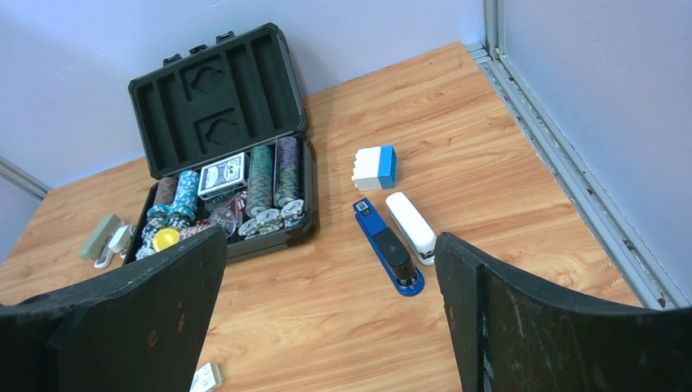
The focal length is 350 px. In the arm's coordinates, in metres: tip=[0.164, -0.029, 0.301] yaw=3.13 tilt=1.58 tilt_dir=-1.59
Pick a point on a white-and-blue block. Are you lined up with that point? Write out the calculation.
White-and-blue block: pixel (373, 177)
Where the gripper would land, going straight down: (427, 384)
Offset right in the image ≈ -0.036 m
Offset up in the image ≈ 0.279 m
Image right, in the arm's axes = (cos(yaw), sin(yaw)) = (cos(3.13), sin(3.13)) = (-1.000, 0.012)
Image up, in the arm's axes = (-sin(yaw), cos(yaw)) = (-0.012, -1.000)
Move = offset right * image right + offset up * image up = -0.036 * (-1.000, 0.012) + 0.279 * (-0.012, -1.000) = (0.033, -0.279) m
New position = tip + move = (0.164, -0.029) + (0.033, -0.279) = (0.197, -0.308) m
Length of the move = sqrt(0.033^2 + (-0.279)^2) = 0.281 m
Lined up (within 0.02 m)? 0.281 >= 0.02, so no
